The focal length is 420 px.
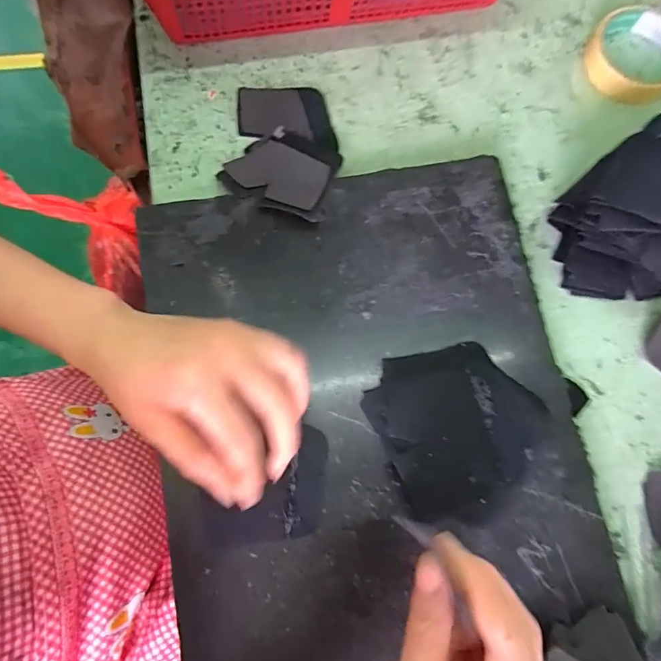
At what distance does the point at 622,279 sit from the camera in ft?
1.17

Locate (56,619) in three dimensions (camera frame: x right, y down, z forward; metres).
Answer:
(-0.196, 0.207, 0.279)

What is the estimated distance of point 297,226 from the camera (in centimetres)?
33.4

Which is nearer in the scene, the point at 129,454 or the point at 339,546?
the point at 339,546

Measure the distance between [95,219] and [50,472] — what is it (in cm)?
73.2

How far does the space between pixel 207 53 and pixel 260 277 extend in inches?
9.40

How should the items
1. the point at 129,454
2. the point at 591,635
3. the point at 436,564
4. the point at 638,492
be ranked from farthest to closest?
1. the point at 129,454
2. the point at 638,492
3. the point at 591,635
4. the point at 436,564

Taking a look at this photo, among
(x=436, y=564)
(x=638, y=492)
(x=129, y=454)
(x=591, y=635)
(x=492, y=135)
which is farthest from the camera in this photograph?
(x=492, y=135)

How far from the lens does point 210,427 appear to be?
0.21 m

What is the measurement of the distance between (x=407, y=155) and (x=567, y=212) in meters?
0.14

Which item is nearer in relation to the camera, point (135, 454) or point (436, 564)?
point (436, 564)

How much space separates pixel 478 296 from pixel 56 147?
1479 millimetres

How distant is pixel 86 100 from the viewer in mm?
390

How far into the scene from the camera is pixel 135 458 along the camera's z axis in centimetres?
36.1

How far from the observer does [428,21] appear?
424 mm

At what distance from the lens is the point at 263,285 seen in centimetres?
31.8

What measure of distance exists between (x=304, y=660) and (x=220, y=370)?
0.661ft

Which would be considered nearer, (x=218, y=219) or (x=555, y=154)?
(x=218, y=219)

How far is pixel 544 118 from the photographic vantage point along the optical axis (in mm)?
405

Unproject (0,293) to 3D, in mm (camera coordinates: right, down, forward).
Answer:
(-188, -21, 234)

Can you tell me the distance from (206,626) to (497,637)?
186 millimetres

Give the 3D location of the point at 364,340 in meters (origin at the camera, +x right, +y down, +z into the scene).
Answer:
(0.025, 0.008, 0.311)

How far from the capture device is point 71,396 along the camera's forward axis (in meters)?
0.37
